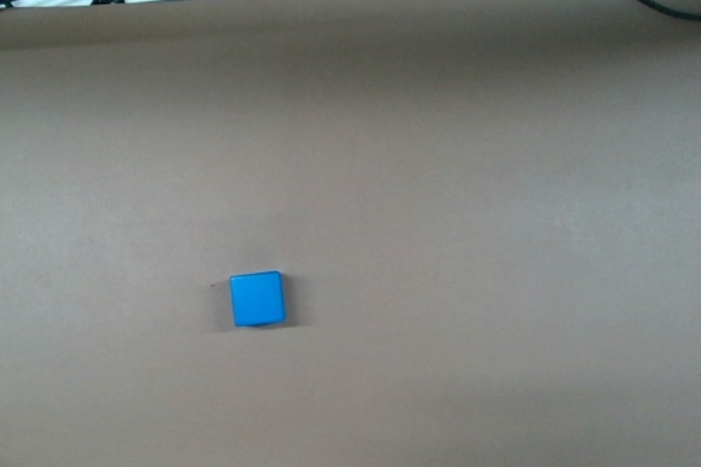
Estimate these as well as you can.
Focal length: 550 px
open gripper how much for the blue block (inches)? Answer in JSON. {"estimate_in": 1.9}
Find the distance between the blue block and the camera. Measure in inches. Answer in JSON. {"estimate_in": 21.1}
